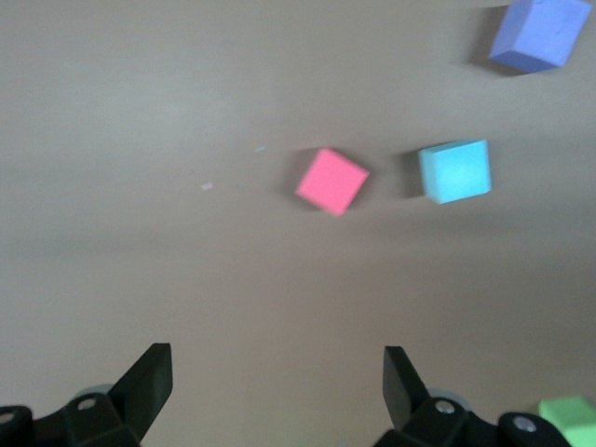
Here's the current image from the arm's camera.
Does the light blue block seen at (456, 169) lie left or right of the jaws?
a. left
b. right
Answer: b. right
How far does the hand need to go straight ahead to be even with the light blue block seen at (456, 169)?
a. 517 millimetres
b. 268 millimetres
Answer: b. 268 millimetres
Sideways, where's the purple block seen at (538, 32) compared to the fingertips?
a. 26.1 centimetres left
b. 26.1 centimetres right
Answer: b. 26.1 centimetres right
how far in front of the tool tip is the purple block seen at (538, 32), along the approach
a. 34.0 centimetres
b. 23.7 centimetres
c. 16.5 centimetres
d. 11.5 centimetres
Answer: b. 23.7 centimetres
